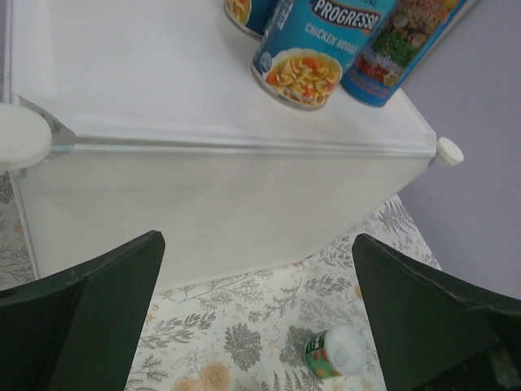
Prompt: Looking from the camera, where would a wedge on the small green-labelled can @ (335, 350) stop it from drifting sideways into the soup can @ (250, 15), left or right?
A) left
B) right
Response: A) left

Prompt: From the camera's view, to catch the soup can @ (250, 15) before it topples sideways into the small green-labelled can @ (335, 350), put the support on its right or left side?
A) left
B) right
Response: B) right

